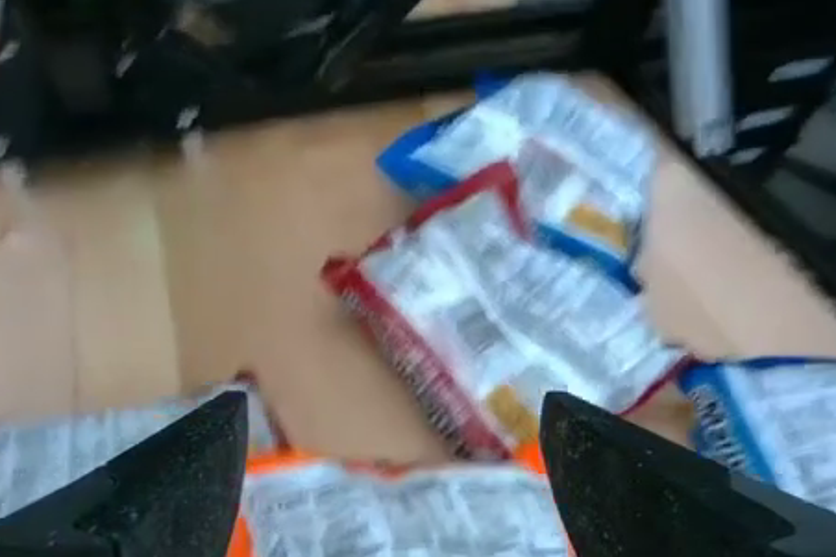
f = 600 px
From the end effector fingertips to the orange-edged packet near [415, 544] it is 0.082 m.
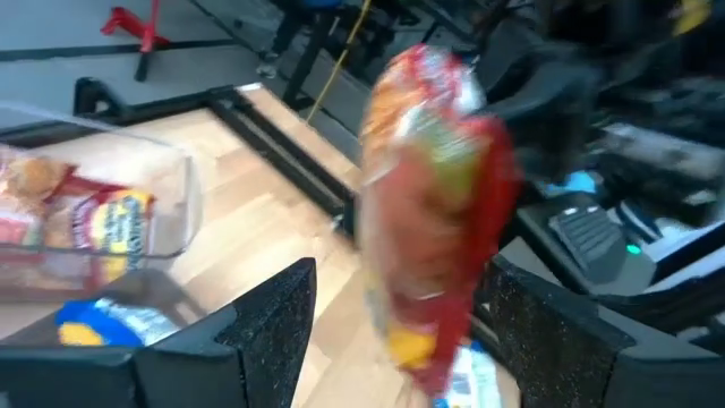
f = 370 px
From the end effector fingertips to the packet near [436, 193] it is 0.026 m.
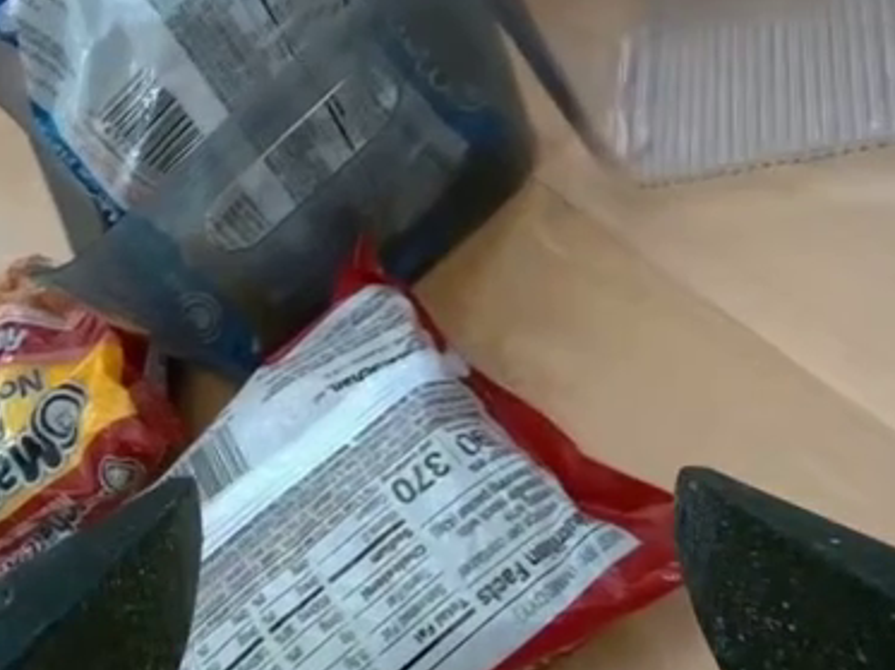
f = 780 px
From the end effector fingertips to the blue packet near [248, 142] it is 0.123 m.
